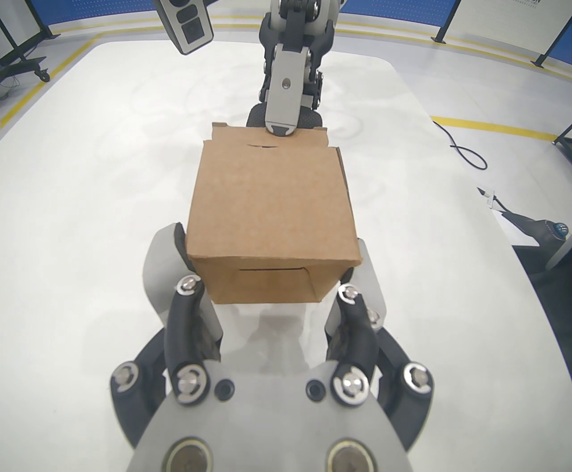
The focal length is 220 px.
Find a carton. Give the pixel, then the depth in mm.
(272, 210), 102 millimeters

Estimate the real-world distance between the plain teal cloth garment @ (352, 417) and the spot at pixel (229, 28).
plain teal cloth garment not found

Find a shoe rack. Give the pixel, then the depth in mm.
can't see any shoe rack

